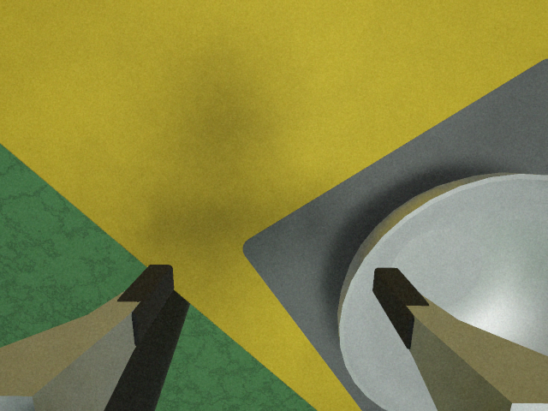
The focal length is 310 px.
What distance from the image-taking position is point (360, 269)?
18.8 cm

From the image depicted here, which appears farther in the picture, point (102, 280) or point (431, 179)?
point (102, 280)

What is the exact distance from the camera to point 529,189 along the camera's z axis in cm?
20.6

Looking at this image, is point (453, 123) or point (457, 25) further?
point (453, 123)

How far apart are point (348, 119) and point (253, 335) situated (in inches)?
7.95

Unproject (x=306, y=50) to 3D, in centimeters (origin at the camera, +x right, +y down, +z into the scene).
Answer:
(2.2, -10.4, 20.6)

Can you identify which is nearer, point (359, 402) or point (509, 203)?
point (509, 203)

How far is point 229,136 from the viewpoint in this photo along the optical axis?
22.1cm

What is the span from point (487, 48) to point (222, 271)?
0.837 feet

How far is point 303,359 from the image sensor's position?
0.952 ft

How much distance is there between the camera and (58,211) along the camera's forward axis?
919mm

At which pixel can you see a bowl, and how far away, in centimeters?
[455, 268], 26.1 centimeters

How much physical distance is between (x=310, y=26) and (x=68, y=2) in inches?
5.97

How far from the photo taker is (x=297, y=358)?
289mm

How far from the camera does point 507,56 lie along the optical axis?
0.21 m

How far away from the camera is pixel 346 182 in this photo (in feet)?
0.78

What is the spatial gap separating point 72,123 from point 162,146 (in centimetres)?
6.2

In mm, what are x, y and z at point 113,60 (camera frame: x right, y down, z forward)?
(-106, -95, 202)
